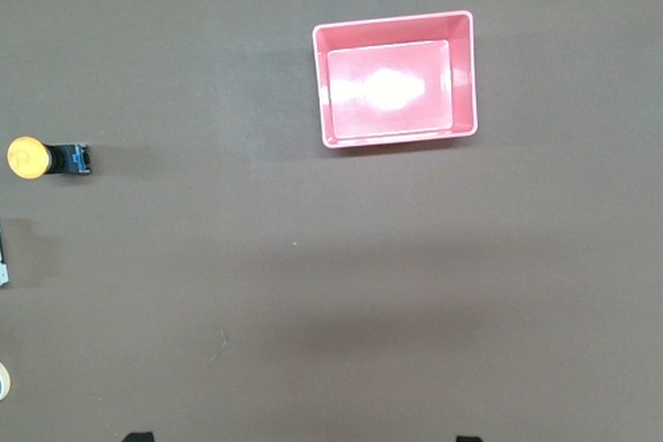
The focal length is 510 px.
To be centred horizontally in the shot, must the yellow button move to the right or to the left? Right
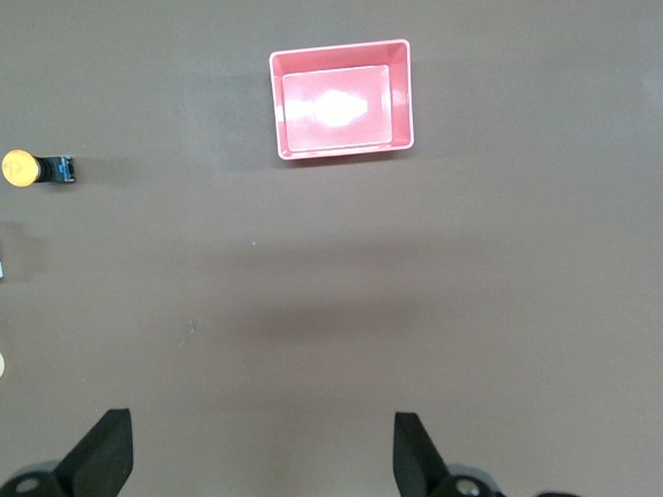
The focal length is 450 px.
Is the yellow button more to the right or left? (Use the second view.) Left
